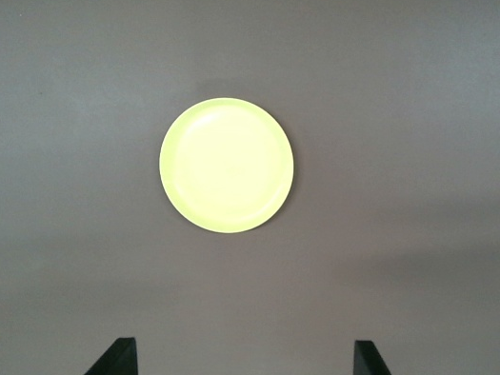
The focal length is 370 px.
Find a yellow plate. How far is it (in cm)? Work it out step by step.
Pixel: (226, 157)
Edges: (226, 98), (226, 232)
Span in the image = 232 - 98 = 134 px
True span ≈ 18.7 cm
Distance from the camera = focal length * true span / span in the image = 370 * 18.7 / 134 = 51.6 cm
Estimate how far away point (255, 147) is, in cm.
51.0
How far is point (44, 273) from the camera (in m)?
0.571
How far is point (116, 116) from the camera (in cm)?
51.8
